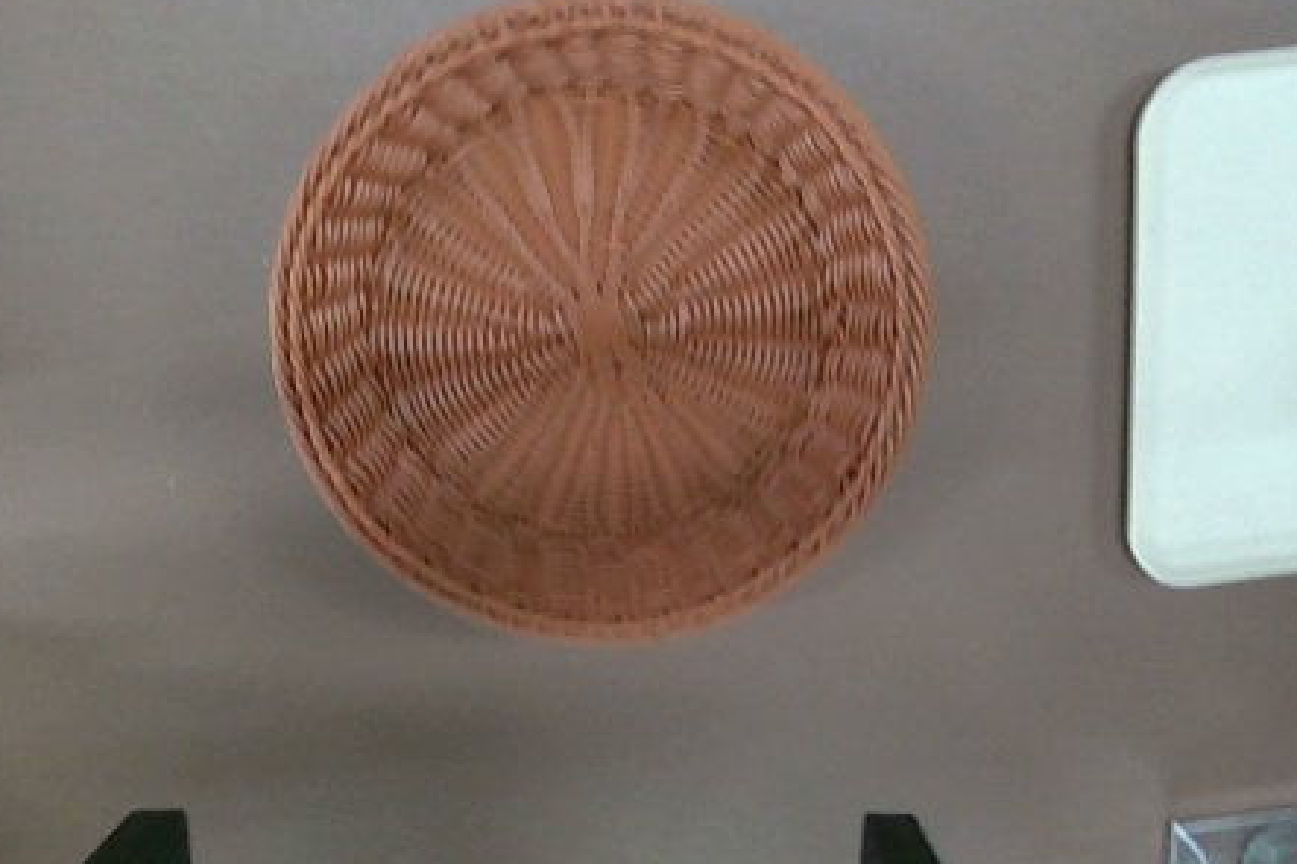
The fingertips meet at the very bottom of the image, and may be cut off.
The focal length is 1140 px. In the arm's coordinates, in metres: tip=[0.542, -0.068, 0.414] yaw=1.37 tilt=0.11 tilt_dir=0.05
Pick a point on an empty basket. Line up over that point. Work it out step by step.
Empty basket: at (598, 314)
Where the gripper would land: (566, 348)
Offset right in the image ≈ 0.016 m
Offset up in the image ≈ 0.016 m
Image right, in the arm's axes = (cos(yaw), sin(yaw)) = (cos(1.37), sin(1.37)) = (0.199, 0.980)
Image up, in the arm's axes = (-sin(yaw), cos(yaw)) = (-0.980, 0.199)
Move = offset right × image right + offset up × image up = 0.016 × (0.199, 0.980) + 0.016 × (-0.980, 0.199) = (-0.012, 0.019) m
Goal = tip + move = (0.542, -0.068) + (-0.012, 0.019) = (0.530, -0.049) m
Distance to move = √((-0.012)² + 0.019²) = 0.022 m
Lined up before moving (within 0.02 m)? 0.022 ≥ 0.02, so no
